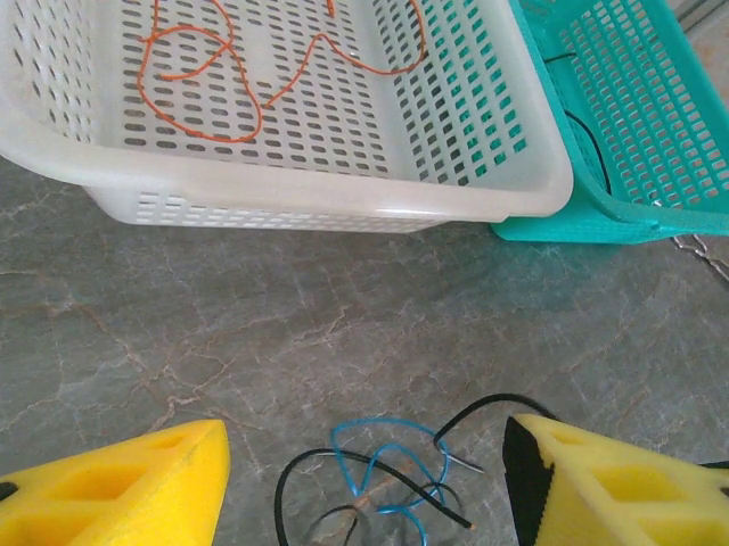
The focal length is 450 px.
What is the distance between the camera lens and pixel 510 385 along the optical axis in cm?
30.7

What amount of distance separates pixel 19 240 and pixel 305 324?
14.4 cm

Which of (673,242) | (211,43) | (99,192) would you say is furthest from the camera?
(673,242)

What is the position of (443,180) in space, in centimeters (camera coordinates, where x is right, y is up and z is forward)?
(5.7, 6.3, 30.0)

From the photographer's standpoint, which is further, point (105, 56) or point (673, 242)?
point (673, 242)

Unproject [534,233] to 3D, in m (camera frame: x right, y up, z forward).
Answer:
(0.131, 0.030, 0.332)

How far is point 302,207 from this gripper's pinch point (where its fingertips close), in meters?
0.09

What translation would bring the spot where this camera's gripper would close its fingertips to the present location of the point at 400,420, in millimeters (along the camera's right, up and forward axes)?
(23, -50, 166)

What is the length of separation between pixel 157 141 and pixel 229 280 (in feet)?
0.29

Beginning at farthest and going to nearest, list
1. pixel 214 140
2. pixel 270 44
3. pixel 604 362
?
pixel 604 362 > pixel 270 44 > pixel 214 140

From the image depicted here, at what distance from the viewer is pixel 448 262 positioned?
322 mm

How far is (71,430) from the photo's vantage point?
0.19 meters

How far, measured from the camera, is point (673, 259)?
18.57 inches

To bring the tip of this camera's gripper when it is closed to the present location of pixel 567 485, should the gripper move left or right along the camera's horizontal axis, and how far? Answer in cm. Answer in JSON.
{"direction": "right", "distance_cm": 2.9}

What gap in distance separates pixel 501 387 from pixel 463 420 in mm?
42

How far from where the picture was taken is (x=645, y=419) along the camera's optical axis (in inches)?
13.99

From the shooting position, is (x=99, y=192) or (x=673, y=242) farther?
(x=673, y=242)

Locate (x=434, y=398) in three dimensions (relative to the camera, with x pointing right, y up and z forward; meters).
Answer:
(0.046, -0.077, 0.275)

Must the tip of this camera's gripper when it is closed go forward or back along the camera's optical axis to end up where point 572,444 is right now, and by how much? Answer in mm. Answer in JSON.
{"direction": "back", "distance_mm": 18}

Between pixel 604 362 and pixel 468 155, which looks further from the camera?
pixel 604 362

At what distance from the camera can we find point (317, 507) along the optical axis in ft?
0.73

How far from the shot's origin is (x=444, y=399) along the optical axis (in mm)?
278

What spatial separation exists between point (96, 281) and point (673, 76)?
0.52 metres

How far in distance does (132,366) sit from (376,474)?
136 mm

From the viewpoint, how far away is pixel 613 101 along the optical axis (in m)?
0.47

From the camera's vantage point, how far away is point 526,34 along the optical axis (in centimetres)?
27.7

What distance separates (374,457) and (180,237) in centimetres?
15.9
